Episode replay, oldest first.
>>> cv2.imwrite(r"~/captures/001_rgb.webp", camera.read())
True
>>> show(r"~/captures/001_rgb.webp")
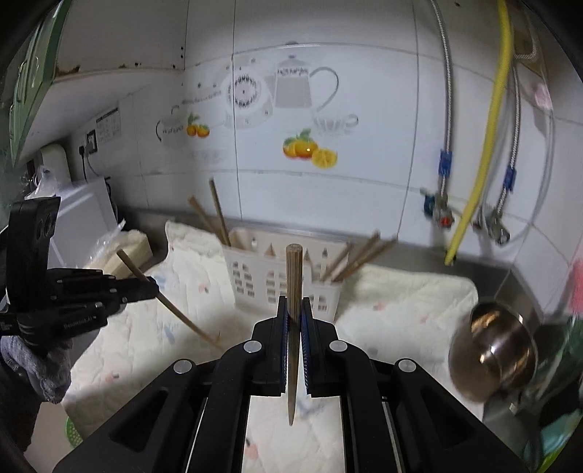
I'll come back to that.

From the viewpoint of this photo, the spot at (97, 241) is 421 millimetres away.
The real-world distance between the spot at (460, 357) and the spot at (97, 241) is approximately 807 millimetres.
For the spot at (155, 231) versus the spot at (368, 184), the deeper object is the spot at (155, 231).
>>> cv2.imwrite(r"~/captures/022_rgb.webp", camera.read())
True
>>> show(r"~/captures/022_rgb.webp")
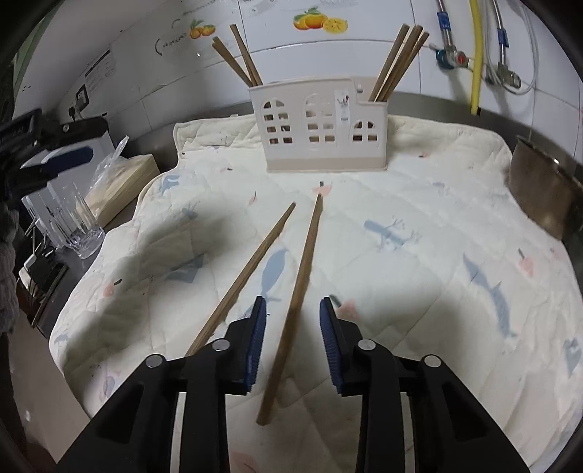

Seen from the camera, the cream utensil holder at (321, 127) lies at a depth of 276 millimetres.
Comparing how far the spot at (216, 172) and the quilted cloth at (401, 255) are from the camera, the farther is the spot at (216, 172).
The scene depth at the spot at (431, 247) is 185 millimetres.
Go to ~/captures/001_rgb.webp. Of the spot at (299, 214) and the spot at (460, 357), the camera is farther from the spot at (299, 214).
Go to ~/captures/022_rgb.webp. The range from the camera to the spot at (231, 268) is 208 millimetres.
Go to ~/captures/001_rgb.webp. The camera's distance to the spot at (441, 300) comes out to 378 millimetres.
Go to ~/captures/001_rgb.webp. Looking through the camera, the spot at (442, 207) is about 294 millimetres away.
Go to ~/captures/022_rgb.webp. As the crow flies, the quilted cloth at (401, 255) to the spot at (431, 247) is 36 millimetres.
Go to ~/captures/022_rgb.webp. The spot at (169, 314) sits 176 millimetres from the camera.
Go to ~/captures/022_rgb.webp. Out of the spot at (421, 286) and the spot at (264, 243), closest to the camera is the spot at (421, 286).
